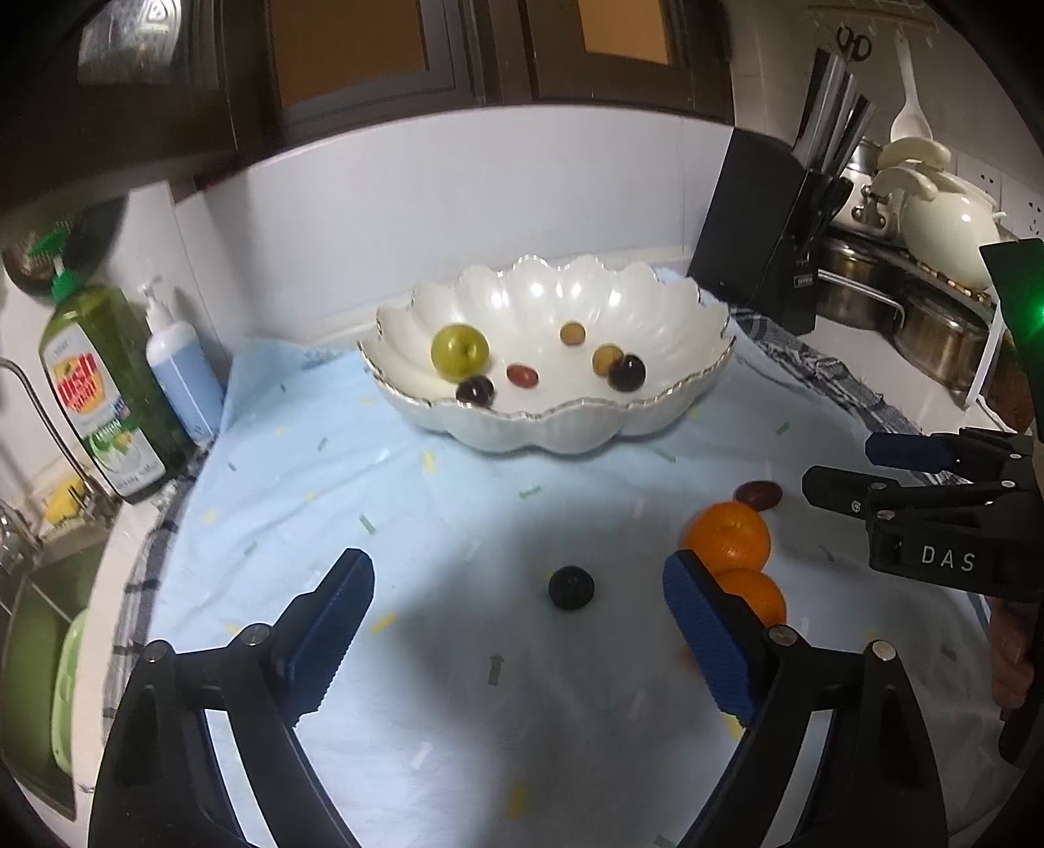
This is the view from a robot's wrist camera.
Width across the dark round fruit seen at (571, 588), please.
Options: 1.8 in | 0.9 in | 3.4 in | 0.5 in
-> 0.9 in
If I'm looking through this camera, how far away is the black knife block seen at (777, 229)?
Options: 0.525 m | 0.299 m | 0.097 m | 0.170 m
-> 0.299 m
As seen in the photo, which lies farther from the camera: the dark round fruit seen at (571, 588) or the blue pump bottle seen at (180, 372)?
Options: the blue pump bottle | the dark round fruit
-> the blue pump bottle
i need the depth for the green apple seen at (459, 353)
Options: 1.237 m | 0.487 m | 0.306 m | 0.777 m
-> 0.306 m
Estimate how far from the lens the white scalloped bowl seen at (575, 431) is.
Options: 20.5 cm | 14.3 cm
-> 20.5 cm
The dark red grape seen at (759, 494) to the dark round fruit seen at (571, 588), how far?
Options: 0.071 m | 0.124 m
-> 0.124 m
